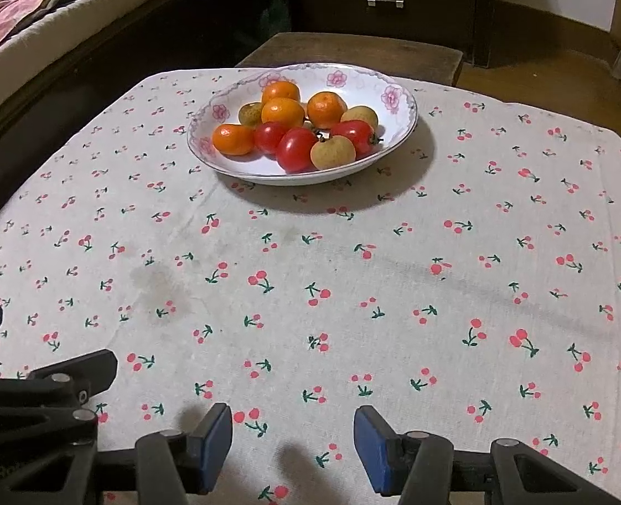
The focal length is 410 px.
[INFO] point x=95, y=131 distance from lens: 42 cm
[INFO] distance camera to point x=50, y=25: 39 cm
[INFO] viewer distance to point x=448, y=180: 30 cm
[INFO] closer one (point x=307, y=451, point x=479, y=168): point x=307, y=451
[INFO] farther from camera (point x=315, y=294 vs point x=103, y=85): point x=103, y=85
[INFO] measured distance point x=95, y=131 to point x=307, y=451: 42 cm
